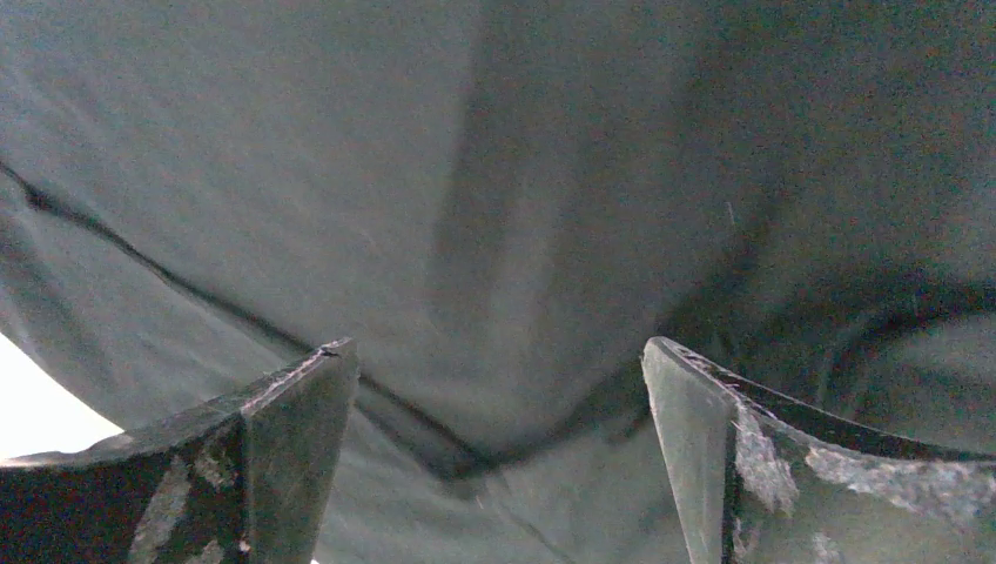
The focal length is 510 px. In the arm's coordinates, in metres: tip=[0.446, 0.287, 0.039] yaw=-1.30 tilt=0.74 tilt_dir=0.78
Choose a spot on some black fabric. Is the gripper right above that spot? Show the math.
Black fabric: pixel (499, 187)
Going straight down, the gripper lands at: (538, 320)
Offset right in the picture ≈ -0.013 m
Offset up in the picture ≈ 0.045 m
Picture right, in the arm's axes = (cos(yaw), sin(yaw)) = (cos(-1.30), sin(-1.30)) = (0.267, -0.964)
Picture up, in the arm's axes = (-sin(yaw), cos(yaw)) = (0.964, 0.267)
Move = offset right × picture right + offset up × picture up = -0.013 × (0.267, -0.964) + 0.045 × (0.964, 0.267) = (0.040, 0.025) m
Target = tip + move = (0.446, 0.287) + (0.040, 0.025) = (0.486, 0.312) m
Distance to move = √(0.040² + 0.025²) = 0.047 m
Lined up (within 0.02 m)? 0.047 ≥ 0.02, so no
